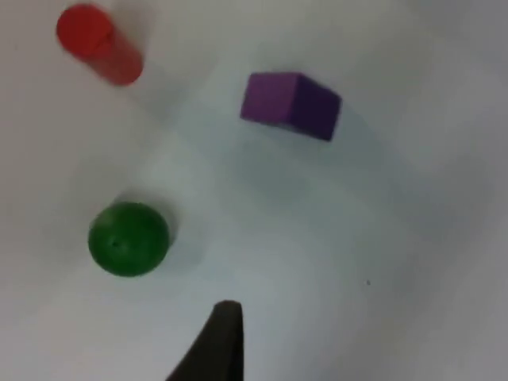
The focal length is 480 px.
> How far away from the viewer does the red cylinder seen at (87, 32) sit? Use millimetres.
242mm
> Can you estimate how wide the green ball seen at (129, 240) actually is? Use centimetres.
4.3cm
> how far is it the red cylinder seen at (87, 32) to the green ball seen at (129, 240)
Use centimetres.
10.7cm
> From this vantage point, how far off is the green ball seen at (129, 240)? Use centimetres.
25.9cm
